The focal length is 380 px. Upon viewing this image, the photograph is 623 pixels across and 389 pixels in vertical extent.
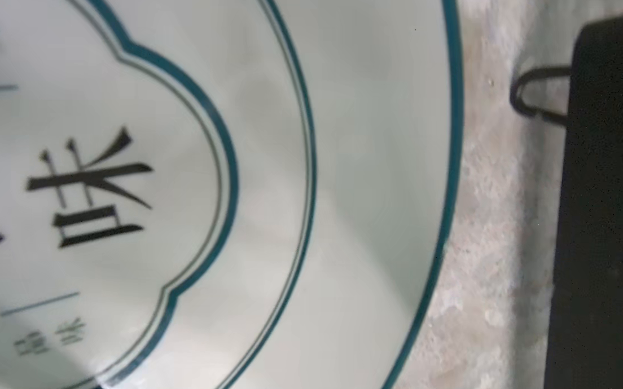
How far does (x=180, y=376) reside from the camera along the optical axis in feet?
0.35

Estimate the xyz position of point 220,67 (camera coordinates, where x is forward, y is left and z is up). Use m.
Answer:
(0.099, 0.023, 0.029)

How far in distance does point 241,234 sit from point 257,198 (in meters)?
0.01

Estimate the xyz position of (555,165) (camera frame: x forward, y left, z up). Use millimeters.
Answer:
(169, -107, 11)

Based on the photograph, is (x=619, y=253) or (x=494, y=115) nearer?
(x=619, y=253)

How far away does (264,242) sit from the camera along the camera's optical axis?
0.11 meters

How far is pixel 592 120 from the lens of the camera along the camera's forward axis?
4.88 inches

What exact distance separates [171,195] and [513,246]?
14.5 centimetres

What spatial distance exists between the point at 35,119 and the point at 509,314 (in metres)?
0.19

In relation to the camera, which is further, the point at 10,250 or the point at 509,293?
the point at 509,293

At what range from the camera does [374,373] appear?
0.462 feet

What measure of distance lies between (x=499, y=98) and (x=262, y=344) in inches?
4.68

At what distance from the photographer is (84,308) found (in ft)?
0.30

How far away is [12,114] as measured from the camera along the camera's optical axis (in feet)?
0.26

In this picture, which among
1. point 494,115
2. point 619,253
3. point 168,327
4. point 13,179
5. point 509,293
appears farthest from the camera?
point 509,293

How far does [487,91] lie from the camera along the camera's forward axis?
14.2 cm

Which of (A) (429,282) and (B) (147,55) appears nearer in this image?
(B) (147,55)

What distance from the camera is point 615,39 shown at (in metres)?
0.12

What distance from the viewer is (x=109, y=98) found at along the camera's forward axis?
8.8 cm

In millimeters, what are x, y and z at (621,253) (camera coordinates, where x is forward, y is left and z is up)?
(122, -100, -18)

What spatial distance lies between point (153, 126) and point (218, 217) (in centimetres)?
2.7

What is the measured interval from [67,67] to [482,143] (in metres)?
0.13

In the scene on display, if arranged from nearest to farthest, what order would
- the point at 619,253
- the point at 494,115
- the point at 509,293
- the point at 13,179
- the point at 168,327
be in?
the point at 13,179 → the point at 168,327 → the point at 619,253 → the point at 494,115 → the point at 509,293
